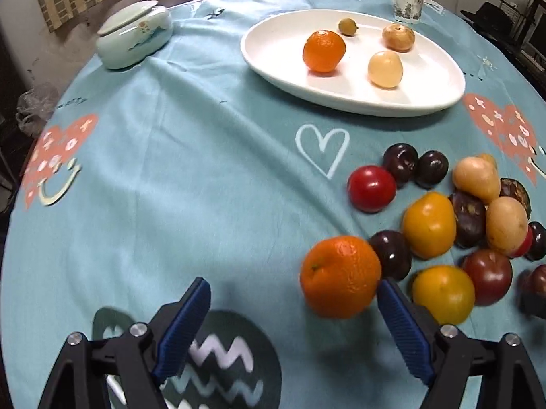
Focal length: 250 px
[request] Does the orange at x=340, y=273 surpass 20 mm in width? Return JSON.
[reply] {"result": true}
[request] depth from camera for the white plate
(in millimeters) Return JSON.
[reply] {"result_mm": 223}
